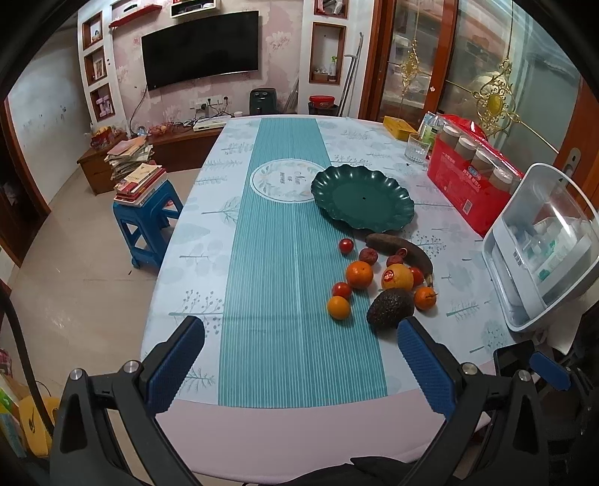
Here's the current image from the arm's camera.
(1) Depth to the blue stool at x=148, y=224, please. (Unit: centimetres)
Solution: 94.8 cm or so.
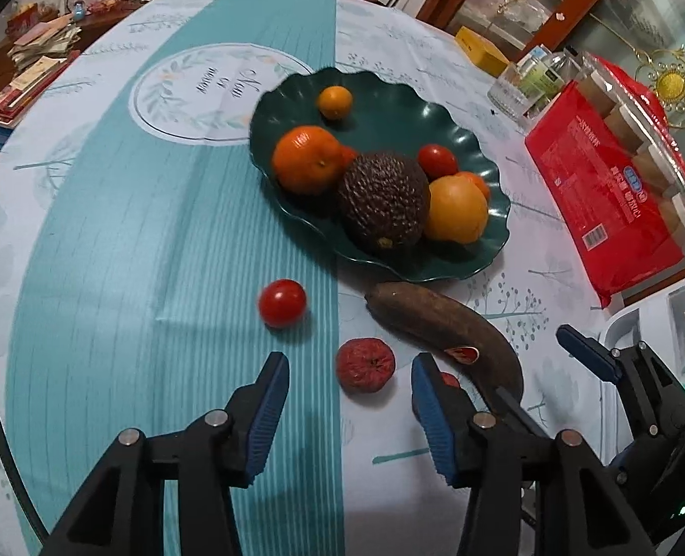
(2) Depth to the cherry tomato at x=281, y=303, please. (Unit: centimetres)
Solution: 16.0 cm or so.
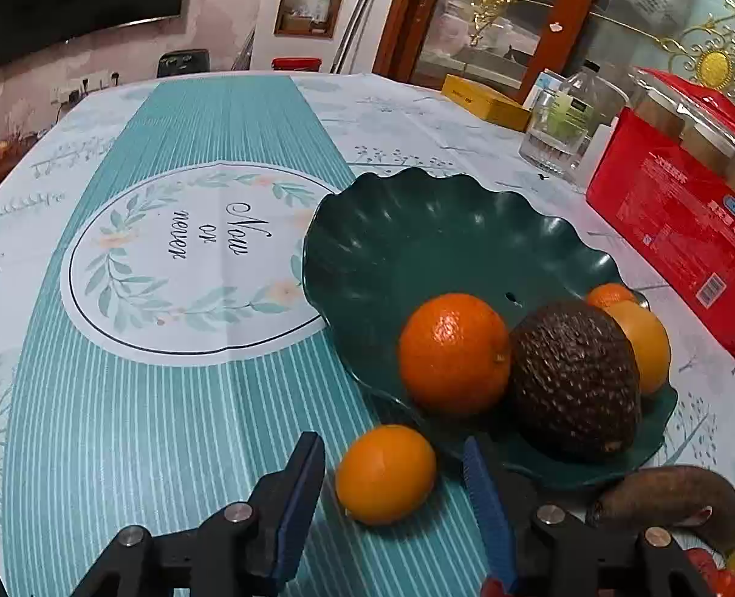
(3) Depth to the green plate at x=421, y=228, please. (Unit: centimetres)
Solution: 25.0 cm or so.
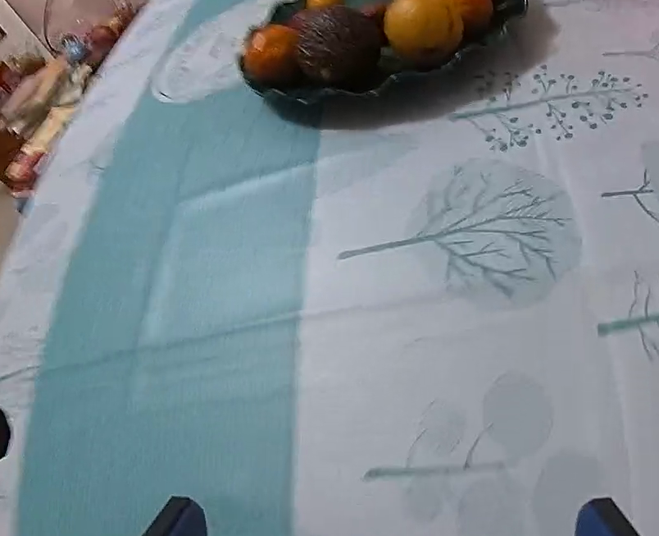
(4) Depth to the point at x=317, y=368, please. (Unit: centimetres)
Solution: 24.2 cm or so.
